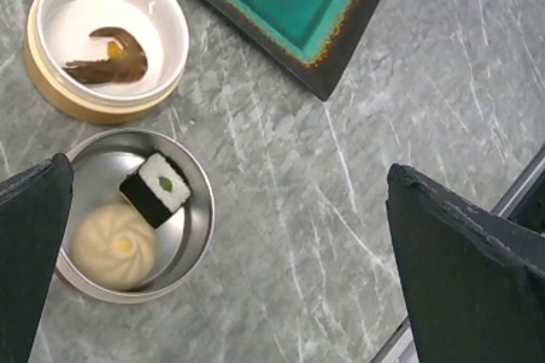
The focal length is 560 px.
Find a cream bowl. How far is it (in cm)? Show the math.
Pixel: (46, 77)
Edges: (24, 42), (188, 42)
Apparent size = 188 - 24 = 164 px
Physical size ≈ 11.6 cm
Depth = focal length · physical size / apparent size = 560 · 11.6 / 164 = 39.6 cm
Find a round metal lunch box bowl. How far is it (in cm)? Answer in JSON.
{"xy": [202, 190], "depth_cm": 40.0}
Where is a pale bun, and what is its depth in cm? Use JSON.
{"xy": [109, 243], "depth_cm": 35.8}
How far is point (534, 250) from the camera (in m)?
0.088
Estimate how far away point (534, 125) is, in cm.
67.7
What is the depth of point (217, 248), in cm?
43.8
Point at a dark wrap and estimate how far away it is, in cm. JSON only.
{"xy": [153, 187], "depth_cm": 37.8}
